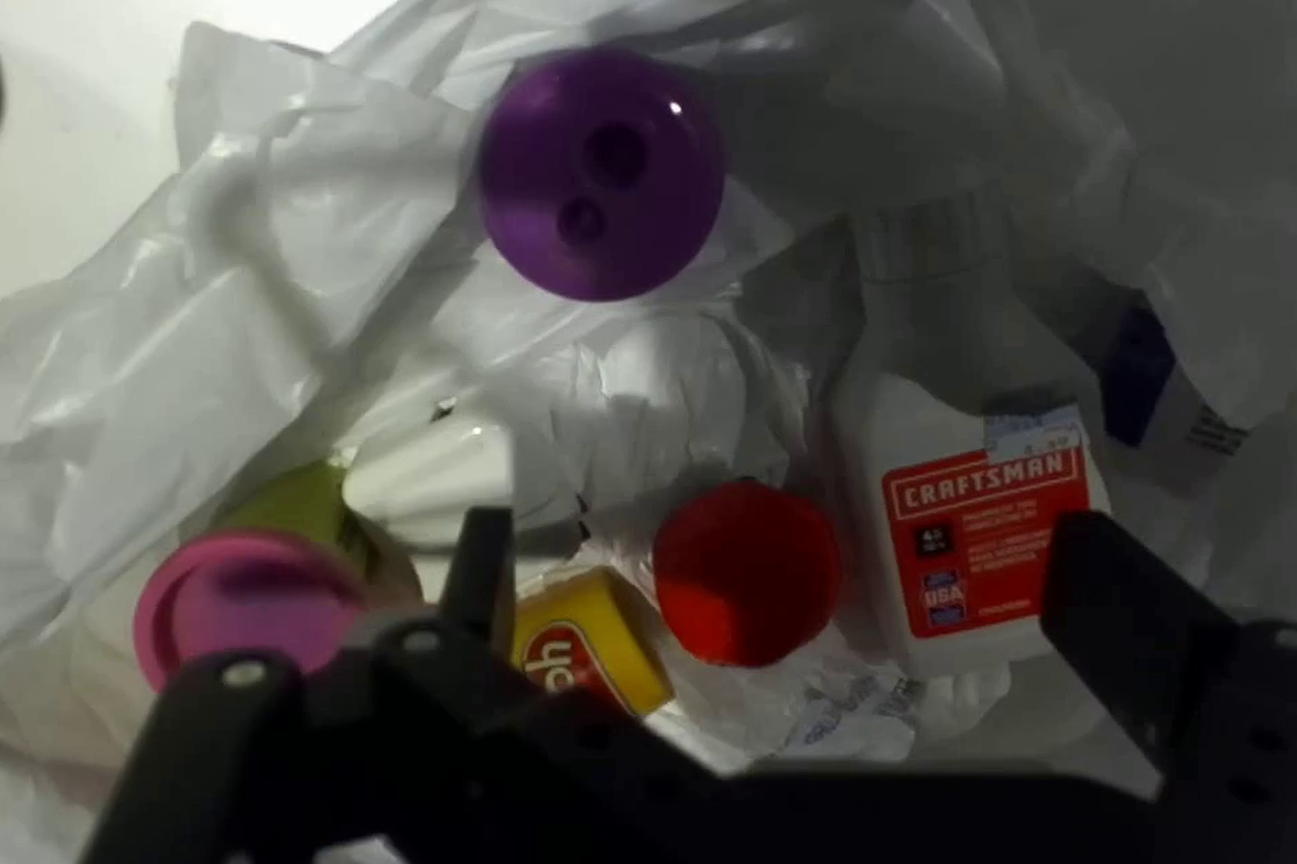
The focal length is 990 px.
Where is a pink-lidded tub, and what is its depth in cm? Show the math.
Location: (247, 591)
Endpoints: (134, 619), (361, 588)
Size in pixels = √((361 − 134)² + (619 − 588)²) = 229 px
Physical size ≈ 4.7 cm
Distance = focal length × physical size ÷ size in pixels = 990 × 4.7 ÷ 229 = 20.3 cm
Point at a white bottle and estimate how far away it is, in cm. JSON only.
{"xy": [984, 524], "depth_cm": 22.5}
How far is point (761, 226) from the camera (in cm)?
22.0
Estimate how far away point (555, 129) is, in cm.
17.2
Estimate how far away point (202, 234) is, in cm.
18.1
